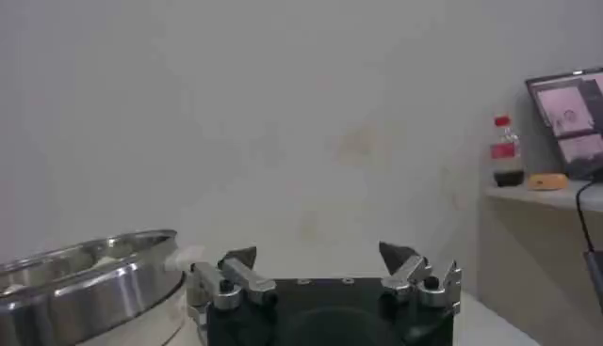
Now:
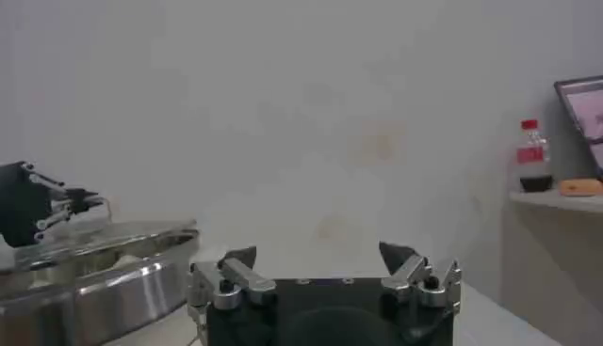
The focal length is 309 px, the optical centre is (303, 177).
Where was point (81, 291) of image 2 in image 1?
[56, 293]
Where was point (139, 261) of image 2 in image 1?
[116, 262]
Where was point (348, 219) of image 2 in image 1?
[328, 217]
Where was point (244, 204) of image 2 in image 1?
[226, 204]
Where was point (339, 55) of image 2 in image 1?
[317, 56]
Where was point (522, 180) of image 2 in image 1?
[496, 175]
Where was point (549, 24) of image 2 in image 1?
[519, 25]
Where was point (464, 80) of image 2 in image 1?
[439, 79]
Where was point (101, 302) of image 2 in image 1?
[77, 303]
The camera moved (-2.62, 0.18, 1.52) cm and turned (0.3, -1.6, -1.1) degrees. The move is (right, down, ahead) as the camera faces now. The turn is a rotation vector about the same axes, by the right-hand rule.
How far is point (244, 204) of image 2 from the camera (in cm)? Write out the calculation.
Same point in image 1: (226, 204)
Lens distortion: small
With the camera's turn undone = (226, 204) rotated by (-0.3, 1.6, 1.1) degrees = (235, 204)
Shift in x = 235 − 244 = -9 px, too small to triangulate
Estimated depth ≈ 70.5 cm
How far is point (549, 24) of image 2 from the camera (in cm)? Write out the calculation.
Same point in image 1: (519, 25)
Lens distortion: small
With the camera's turn undone = (519, 25) rotated by (-0.3, 1.6, 1.1) degrees = (534, 28)
Shift in x = 534 − 549 = -15 px
Pixels from centre = 534 − 303 = 231 px
Depth = (focal length × move right − pixels from centre × move ahead) ÷ shift = (309 × (-2.62) − 231 × 1.52) ÷ (-15) = (-809.58 − 351.12) ÷ (-15) = -1160.7 ÷ (-15) = 77.4 cm
